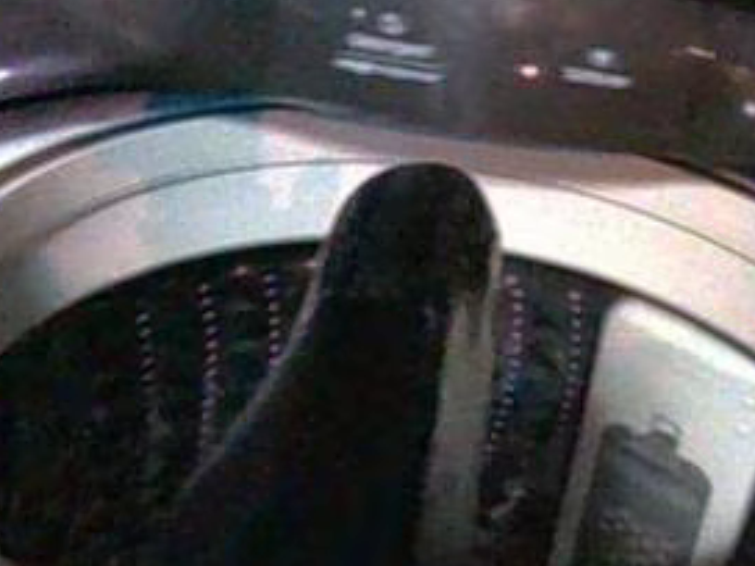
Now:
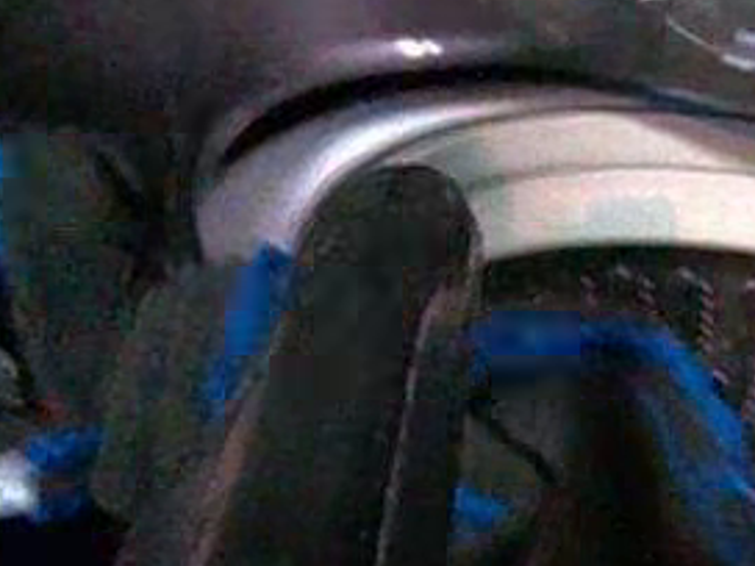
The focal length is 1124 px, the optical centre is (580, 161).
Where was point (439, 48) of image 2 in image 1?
[10, 76]
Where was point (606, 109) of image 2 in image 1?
[209, 118]
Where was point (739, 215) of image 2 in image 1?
hidden
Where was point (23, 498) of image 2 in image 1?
out of view
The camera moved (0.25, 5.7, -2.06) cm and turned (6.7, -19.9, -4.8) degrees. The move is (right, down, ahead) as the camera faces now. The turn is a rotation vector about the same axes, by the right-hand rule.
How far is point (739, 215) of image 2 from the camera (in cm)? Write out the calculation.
Match in image 1: hidden, so can't triangulate
Depth by eye ≈ 51.4 cm
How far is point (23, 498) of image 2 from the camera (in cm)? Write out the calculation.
Match in image 1: out of view, so can't triangulate
Depth by eye ≈ 15.4 cm
